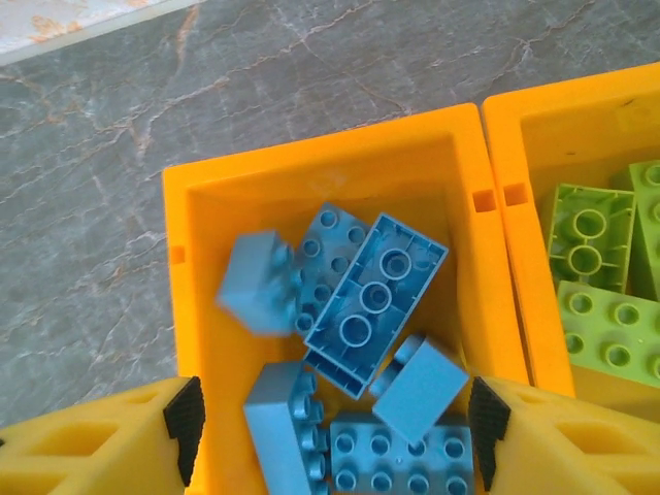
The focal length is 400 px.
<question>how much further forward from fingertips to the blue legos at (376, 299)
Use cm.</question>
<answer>7.1</answer>
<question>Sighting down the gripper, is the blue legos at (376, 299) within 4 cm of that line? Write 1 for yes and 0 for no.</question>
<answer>1</answer>
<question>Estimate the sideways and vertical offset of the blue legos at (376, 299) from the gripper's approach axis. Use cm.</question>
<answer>right by 1.7; down by 2.1</answer>
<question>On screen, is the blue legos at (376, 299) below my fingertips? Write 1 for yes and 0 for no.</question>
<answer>0</answer>
